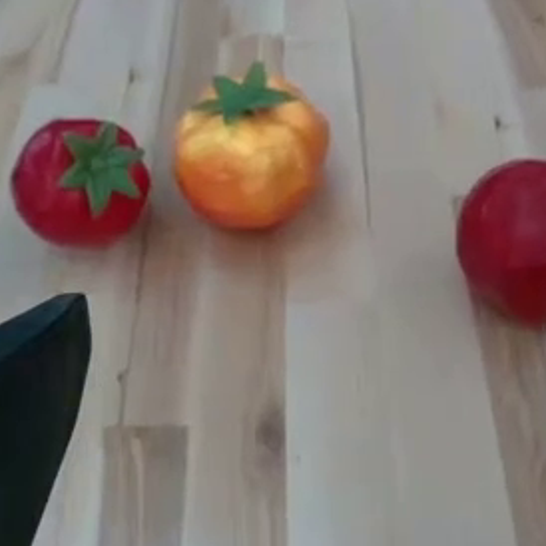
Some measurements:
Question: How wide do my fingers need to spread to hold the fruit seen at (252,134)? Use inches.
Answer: around 2.8 inches

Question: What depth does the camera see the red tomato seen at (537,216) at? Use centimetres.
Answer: around 25.8 centimetres

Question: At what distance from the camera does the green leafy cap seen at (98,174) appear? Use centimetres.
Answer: around 30.8 centimetres

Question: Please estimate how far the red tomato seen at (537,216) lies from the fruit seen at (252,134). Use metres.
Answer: around 0.127 metres

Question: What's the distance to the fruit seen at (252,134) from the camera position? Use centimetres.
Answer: around 29.8 centimetres

